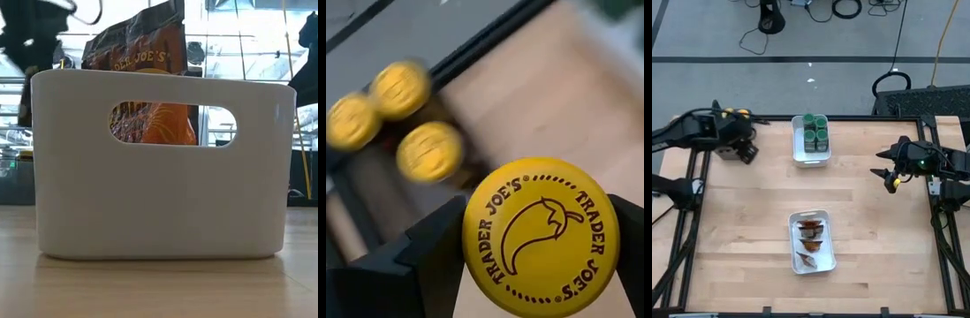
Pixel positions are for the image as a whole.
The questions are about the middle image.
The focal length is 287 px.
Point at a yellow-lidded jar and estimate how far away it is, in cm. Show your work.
Position in the image: (541, 237)
Endpoints: (462, 237), (619, 237)
Size in pixels = 619 - 462 = 157 px
True size ≈ 4.6 cm
Distance from the camera = focal length × true size / size in pixels = 287 × 4.6 / 157 = 8.4 cm
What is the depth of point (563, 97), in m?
0.349
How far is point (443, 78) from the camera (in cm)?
36.8
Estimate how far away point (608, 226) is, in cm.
8.3
